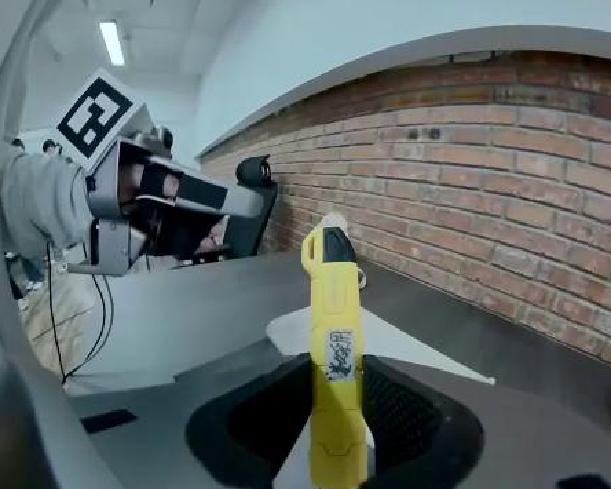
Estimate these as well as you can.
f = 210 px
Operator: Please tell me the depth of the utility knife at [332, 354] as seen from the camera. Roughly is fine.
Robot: Approx. 98 millimetres.
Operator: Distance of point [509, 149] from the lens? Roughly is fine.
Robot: Approx. 325 millimetres.
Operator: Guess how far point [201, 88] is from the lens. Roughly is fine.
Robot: Approx. 2955 millimetres.
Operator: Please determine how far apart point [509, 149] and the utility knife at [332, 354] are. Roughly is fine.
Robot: Approx. 588 millimetres.
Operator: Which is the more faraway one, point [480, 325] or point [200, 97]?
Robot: Point [200, 97].
